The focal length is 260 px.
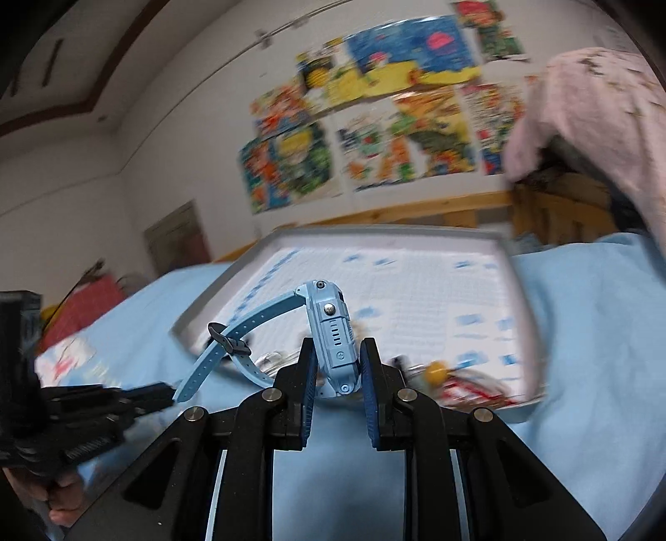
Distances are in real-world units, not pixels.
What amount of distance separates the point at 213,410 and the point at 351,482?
145 mm

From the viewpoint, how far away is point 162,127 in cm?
128.4

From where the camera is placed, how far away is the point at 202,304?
0.294m

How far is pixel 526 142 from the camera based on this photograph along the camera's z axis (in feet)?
1.610

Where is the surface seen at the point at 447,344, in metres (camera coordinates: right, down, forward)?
(0.098, 0.056, 0.205)

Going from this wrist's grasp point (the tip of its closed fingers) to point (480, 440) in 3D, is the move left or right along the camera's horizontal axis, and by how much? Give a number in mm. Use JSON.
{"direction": "right", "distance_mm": 40}

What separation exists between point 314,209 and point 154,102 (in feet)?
5.477

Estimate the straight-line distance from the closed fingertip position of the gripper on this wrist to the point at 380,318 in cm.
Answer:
12.7

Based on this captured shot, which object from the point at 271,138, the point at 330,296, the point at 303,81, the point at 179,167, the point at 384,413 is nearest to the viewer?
the point at 384,413

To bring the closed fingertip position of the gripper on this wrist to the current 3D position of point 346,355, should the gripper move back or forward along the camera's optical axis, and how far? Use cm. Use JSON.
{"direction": "back", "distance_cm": 2.5}

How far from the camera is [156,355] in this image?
262 mm

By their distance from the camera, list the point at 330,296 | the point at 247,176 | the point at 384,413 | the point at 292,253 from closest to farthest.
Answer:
the point at 384,413 < the point at 330,296 < the point at 292,253 < the point at 247,176

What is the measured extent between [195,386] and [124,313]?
385 millimetres

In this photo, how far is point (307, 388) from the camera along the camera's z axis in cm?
8.3

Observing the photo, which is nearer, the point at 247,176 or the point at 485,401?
the point at 485,401

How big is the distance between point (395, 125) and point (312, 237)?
29.94 inches

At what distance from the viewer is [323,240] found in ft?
1.299

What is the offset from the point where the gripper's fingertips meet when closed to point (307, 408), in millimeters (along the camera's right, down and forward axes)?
(-10, 5, -53)

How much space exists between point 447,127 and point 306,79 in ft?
2.121

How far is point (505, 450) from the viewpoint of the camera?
1.91 inches

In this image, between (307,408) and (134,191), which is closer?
(307,408)

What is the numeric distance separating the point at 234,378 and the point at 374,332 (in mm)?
147

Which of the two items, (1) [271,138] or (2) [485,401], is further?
(1) [271,138]

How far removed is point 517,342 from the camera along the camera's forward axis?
0.593 feet

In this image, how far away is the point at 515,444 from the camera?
1.89 inches

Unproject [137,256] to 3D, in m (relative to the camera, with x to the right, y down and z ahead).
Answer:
(-1.917, -0.236, 1.946)

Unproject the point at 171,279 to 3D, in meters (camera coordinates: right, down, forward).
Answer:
(-0.327, -0.002, 0.437)
